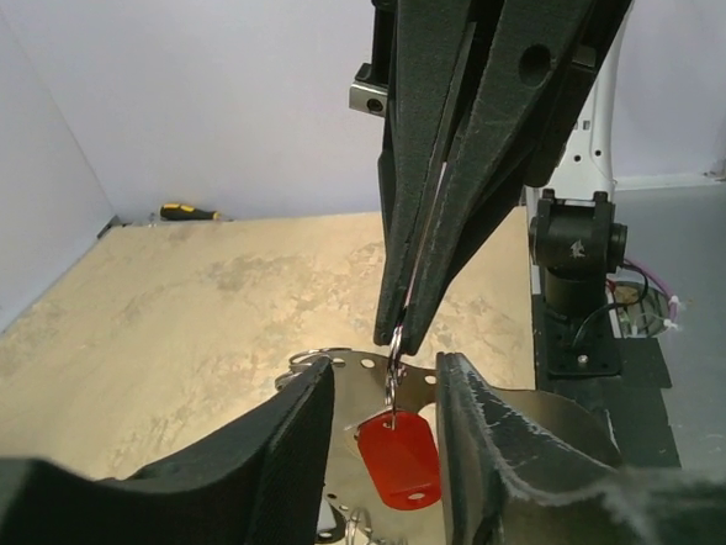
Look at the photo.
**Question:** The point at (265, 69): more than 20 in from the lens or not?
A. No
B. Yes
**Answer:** B

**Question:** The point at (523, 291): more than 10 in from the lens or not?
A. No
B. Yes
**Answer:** B

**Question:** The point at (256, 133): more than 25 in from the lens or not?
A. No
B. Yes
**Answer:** B

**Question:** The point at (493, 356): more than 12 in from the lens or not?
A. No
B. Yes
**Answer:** B

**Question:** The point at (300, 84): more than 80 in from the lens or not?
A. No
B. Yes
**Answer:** A

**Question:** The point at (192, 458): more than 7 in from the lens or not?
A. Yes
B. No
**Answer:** B

